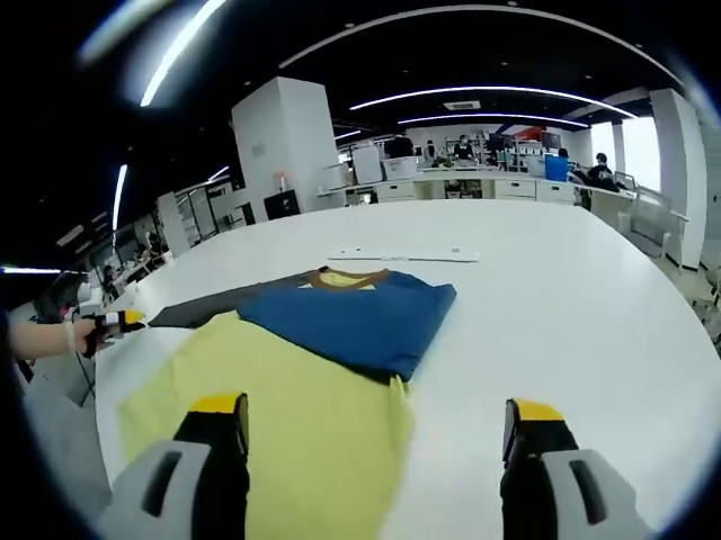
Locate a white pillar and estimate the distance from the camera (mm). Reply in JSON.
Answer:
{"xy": [282, 141], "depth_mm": 2245}

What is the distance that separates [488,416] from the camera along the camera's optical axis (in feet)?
0.46

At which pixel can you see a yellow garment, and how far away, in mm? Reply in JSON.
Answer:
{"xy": [282, 394], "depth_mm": 190}

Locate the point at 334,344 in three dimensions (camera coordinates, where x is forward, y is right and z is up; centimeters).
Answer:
(23.3, -3.9, -5.8)

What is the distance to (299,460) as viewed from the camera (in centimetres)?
13.1

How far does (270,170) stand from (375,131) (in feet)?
13.82

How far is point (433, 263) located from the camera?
382mm

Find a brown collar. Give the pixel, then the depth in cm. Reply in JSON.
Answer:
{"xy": [349, 278], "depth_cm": 37.3}

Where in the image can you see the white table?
(586,304)

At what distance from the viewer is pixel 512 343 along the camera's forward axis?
7.78 inches

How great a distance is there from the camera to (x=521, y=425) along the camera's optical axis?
6.6 centimetres

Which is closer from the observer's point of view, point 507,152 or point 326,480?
point 326,480

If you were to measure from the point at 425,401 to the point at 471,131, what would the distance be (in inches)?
265.30

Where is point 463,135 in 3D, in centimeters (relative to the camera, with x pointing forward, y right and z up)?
(483.4, 229.7, 387.2)

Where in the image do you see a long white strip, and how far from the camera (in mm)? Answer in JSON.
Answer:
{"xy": [400, 255], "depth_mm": 431}

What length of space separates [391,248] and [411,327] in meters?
0.28

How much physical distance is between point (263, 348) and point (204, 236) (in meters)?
6.05

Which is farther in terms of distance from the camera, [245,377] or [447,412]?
[245,377]

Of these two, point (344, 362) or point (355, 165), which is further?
point (355, 165)

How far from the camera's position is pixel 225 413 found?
0.244 ft

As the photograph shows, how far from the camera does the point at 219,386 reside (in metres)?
0.20

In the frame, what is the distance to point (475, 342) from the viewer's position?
212 millimetres
